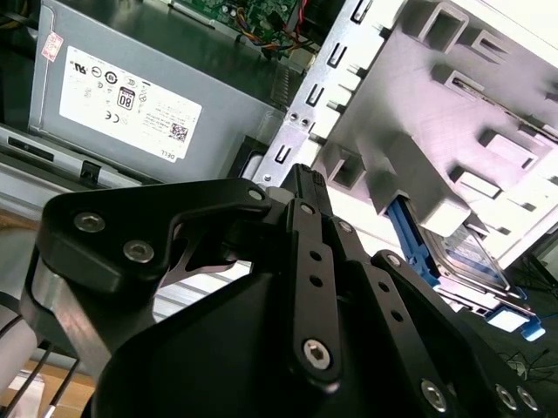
Question: Please tell me whether the disk at (x=471, y=262) or pixel (x=82, y=269) is farther from the camera.
Answer: The disk at (x=471, y=262).

Question: Pixel (x=343, y=129) vs pixel (x=302, y=184): how much deeper into the scene is the first?
Answer: 21.2 centimetres.

Question: Which is farther out, pixel (x=436, y=266) or pixel (x=418, y=67)?
Answer: Pixel (x=418, y=67).

Question: what depth is pixel (x=360, y=260) at
Answer: 11.1 centimetres.

Question: Pixel (x=413, y=232) — depth?
Answer: 31.3 centimetres.

